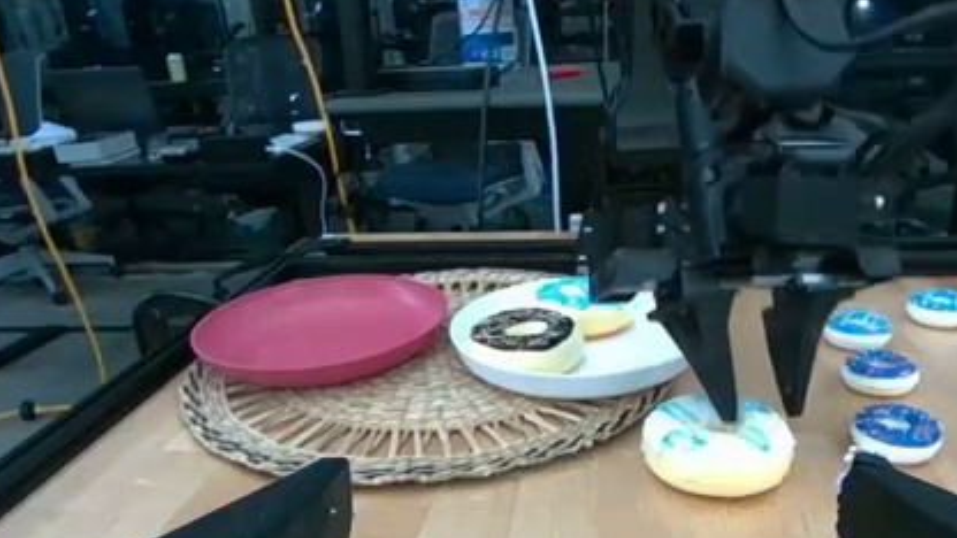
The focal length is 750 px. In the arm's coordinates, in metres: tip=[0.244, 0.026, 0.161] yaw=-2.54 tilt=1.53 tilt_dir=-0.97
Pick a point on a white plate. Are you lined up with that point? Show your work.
White plate: pixel (617, 362)
Spot straight below the gripper: below the picture
Error right in the picture ≈ 0.044 m
Error up in the picture ≈ 0.374 m
Picture right, in the arm's axes = (cos(yaw), sin(yaw)) = (cos(-2.54), sin(-2.54)) = (-0.824, -0.566)
Picture up, in the arm's axes = (-sin(yaw), cos(yaw)) = (0.566, -0.824)
Move = error right · picture right + error up · picture up = 0.044 · (-0.824, -0.566) + 0.374 · (0.566, -0.824) = (0.175, -0.333) m
Target = tip + move = (0.244, 0.026) + (0.175, -0.333) = (0.419, -0.307) m
Distance to move = √(0.175² + (-0.333)²) = 0.376 m
Lined up (within 0.02 m)? 0.376 ≥ 0.02, so no
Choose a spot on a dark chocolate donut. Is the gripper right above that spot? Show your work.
Dark chocolate donut: pixel (525, 332)
Spot straight below the gripper: below the picture
Error right in the picture ≈ -0.018 m
Error up in the picture ≈ 0.407 m
Picture right, in the arm's axes = (cos(yaw), sin(yaw)) = (cos(-2.54), sin(-2.54)) = (-0.824, -0.566)
Picture up, in the arm's axes = (-sin(yaw), cos(yaw)) = (0.566, -0.824)
Move = error right · picture right + error up · picture up = -0.018 · (-0.824, -0.566) + 0.407 · (0.566, -0.824) = (0.245, -0.325) m
Target = tip + move = (0.244, 0.026) + (0.245, -0.325) = (0.489, -0.299) m
Distance to move = √(0.245² + (-0.325)²) = 0.407 m
Lined up (within 0.02 m)? 0.407 ≥ 0.02, so no
